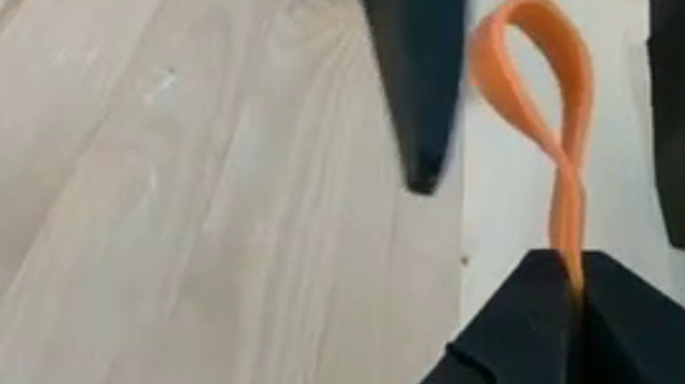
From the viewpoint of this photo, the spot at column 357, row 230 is 30.8cm away.
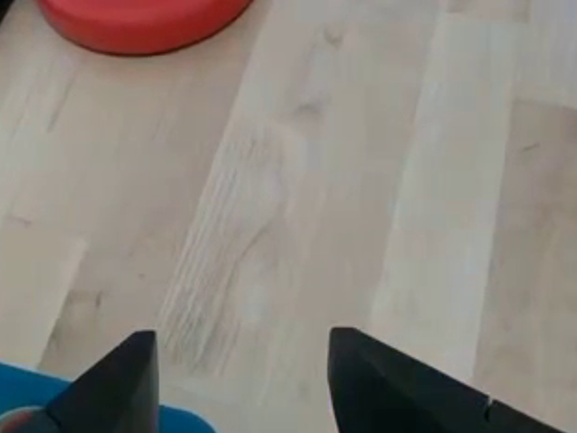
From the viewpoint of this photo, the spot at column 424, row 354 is 27.4cm away.
